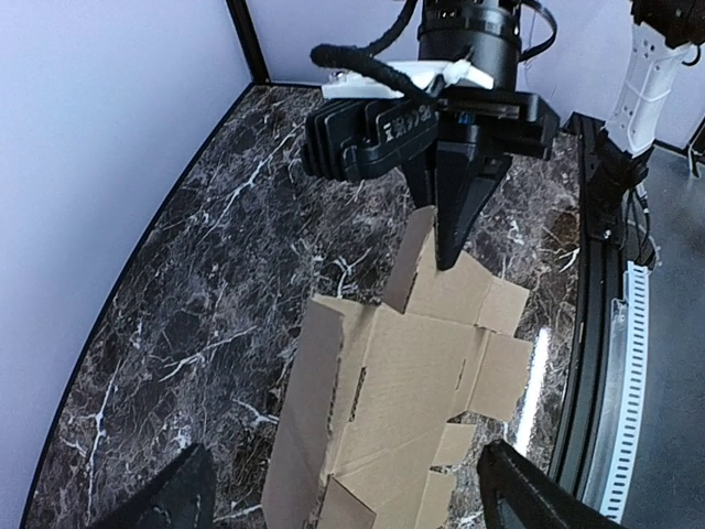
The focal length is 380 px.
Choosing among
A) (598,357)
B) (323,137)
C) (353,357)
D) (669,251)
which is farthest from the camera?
(669,251)

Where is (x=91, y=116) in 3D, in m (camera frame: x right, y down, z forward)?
(-0.390, -0.233, 0.466)

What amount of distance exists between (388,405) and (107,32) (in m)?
0.635

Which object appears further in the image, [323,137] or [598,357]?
[598,357]

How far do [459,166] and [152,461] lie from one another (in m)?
0.524

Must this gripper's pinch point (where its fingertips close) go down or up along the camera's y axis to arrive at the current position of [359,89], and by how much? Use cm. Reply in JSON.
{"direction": "up", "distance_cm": 11.5}

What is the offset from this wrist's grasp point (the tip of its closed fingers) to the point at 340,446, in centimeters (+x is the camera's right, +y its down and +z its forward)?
(-0.4, 3.6, 8.1)

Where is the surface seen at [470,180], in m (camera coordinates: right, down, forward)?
(0.064, -0.043, 0.178)

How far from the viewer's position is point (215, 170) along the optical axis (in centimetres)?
67.4

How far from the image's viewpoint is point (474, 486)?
1.235 ft

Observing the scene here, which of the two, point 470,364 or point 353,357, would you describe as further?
point 470,364

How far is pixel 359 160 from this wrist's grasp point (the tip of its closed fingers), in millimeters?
93

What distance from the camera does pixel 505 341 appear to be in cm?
34.0

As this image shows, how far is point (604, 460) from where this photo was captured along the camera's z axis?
355mm

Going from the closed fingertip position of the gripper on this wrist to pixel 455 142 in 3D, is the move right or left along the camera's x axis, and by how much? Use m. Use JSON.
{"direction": "right", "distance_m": 0.051}

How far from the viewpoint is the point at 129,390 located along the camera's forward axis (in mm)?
487

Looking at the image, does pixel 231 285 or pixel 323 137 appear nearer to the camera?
pixel 323 137

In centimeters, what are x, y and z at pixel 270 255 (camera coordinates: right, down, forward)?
(-11.0, -1.7, 56.4)

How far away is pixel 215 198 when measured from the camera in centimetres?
63.7

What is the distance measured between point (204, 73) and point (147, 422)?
2.150 feet

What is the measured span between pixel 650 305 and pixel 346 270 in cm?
46.9

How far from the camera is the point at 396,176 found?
1.984 ft

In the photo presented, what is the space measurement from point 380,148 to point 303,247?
1.471 ft

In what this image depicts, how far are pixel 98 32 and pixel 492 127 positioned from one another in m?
0.590

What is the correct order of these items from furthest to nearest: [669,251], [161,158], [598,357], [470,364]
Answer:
[161,158] > [669,251] > [598,357] > [470,364]

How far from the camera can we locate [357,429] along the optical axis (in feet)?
0.602

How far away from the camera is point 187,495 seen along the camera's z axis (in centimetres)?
7.1
